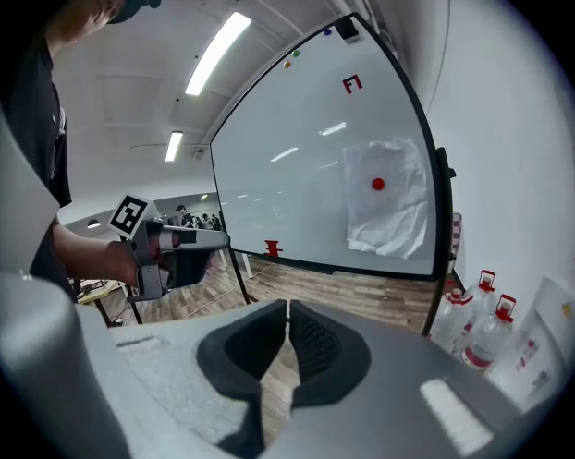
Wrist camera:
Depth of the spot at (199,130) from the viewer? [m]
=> roughly 2.819 m
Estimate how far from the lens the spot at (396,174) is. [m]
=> roughly 0.277 m
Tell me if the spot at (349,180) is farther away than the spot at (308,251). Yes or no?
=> no
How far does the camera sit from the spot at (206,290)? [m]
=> roughly 2.112 m
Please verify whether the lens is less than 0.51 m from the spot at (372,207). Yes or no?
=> yes
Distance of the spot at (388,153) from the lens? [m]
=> roughly 0.275 m
